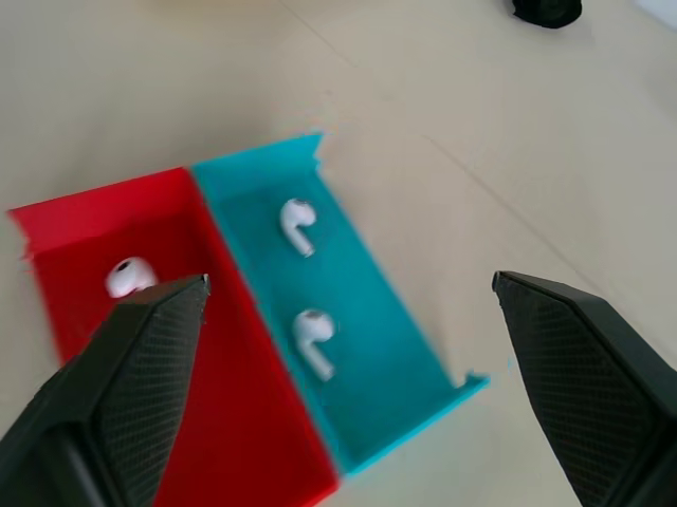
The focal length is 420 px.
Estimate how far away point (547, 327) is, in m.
0.079
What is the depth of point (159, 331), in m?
0.073
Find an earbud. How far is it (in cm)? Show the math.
Position in the image: (297, 213)
Opposite edges: (298, 200), (298, 250)
Apparent span = 250 − 200 = 50 px
Actual span ≈ 2.8 cm
Depth = focal length × actual span / apparent span = 420 × 2.8 / 50 = 23.5 cm
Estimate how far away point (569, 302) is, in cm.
7.4
